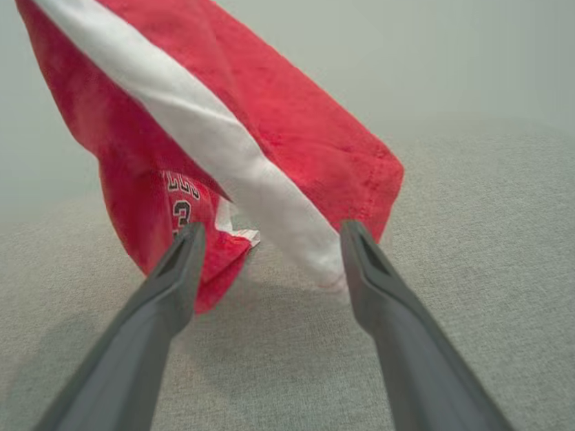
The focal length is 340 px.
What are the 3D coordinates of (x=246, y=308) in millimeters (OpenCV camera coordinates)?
(-30, 69, 256)

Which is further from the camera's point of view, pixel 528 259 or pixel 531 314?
pixel 528 259

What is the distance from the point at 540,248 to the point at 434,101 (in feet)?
2.10

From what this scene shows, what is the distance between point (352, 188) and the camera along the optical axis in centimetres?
16.0

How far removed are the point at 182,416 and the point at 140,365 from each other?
17.0 centimetres

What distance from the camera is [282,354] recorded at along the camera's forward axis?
0.733 ft

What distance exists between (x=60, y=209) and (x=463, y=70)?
85.1 centimetres

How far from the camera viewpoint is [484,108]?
82.2 cm

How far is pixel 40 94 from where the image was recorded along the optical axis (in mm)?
702

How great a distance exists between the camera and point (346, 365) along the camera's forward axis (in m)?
0.21

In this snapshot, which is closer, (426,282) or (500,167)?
(426,282)

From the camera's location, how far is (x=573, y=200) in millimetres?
306

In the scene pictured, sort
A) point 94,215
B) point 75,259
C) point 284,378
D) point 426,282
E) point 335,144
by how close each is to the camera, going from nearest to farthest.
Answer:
point 335,144 → point 284,378 → point 426,282 → point 75,259 → point 94,215

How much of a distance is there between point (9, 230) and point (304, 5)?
2.187 ft

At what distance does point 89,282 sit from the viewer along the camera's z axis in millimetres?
305

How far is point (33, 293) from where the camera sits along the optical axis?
1.006ft

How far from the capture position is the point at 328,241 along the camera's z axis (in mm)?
139

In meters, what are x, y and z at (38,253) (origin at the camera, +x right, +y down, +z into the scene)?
(-0.286, 0.044, 0.368)

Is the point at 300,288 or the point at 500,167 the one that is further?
the point at 500,167

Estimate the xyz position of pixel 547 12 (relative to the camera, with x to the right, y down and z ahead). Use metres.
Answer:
(0.551, -0.430, 0.726)

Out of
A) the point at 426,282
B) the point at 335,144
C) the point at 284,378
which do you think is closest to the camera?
the point at 335,144

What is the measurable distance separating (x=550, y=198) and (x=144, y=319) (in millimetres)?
357
